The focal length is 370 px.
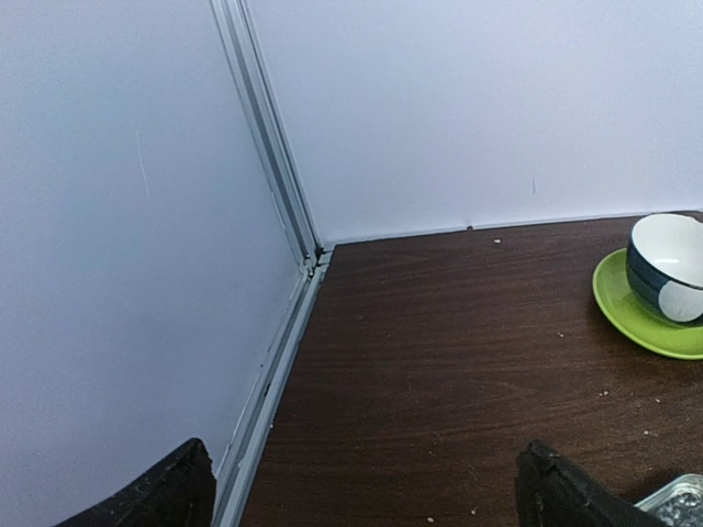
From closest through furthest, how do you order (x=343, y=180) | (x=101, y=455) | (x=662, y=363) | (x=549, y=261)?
(x=101, y=455) → (x=662, y=363) → (x=549, y=261) → (x=343, y=180)

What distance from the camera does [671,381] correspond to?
0.204 meters

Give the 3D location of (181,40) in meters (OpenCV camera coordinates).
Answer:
(-0.168, -0.220, 0.272)

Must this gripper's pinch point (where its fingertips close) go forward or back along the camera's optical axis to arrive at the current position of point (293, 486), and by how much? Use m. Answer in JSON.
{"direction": "forward", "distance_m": 0.127}

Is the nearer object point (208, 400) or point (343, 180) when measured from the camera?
point (208, 400)

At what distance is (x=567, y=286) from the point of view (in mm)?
320

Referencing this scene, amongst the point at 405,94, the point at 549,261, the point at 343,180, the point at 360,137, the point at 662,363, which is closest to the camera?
the point at 662,363

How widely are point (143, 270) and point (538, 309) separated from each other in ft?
1.065

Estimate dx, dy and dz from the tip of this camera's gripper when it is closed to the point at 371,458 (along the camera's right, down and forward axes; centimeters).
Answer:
(0.6, 7.1, 13.6)

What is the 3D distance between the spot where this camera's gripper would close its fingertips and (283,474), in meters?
0.171

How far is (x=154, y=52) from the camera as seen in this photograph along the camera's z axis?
238 mm

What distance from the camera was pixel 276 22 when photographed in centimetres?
35.9

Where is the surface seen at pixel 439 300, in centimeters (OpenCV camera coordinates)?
(7.6, 2.5, 34.9)

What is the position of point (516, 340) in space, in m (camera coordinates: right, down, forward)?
(0.129, 0.055, 0.284)

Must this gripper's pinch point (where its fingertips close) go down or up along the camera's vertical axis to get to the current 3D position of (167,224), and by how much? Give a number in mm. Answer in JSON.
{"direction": "up", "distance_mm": 92}

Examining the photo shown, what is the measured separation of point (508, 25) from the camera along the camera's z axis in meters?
0.326

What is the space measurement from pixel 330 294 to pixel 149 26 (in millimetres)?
319

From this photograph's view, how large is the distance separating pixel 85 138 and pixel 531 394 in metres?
0.350

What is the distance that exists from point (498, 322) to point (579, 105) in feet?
0.943

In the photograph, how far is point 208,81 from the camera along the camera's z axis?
1.037ft

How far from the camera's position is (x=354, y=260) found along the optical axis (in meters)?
0.442

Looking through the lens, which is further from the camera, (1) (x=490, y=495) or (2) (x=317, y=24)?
(2) (x=317, y=24)

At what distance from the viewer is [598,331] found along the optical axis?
0.266m

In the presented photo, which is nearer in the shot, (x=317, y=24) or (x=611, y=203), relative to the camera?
(x=317, y=24)

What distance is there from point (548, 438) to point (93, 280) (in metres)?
0.306

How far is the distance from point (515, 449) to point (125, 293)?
275mm

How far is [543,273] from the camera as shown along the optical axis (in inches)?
13.55
